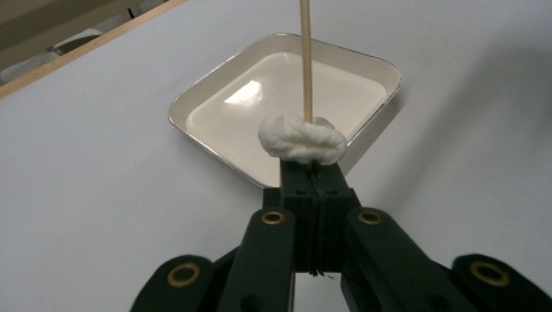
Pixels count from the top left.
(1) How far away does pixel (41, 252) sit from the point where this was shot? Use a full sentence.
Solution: From the lens, pixel (41, 252) is about 0.189 meters away.
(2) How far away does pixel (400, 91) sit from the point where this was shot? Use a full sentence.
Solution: From the lens, pixel (400, 91) is about 0.232 meters away.
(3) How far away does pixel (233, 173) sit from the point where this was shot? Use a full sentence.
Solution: From the lens, pixel (233, 173) is about 0.206 meters away.
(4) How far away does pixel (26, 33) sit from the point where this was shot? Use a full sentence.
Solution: From the lens, pixel (26, 33) is about 1.043 meters away.
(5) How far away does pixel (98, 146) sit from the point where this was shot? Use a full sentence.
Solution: From the lens, pixel (98, 146) is about 0.250 meters away.
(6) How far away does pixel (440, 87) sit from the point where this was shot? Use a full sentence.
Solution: From the lens, pixel (440, 87) is about 0.227 meters away.
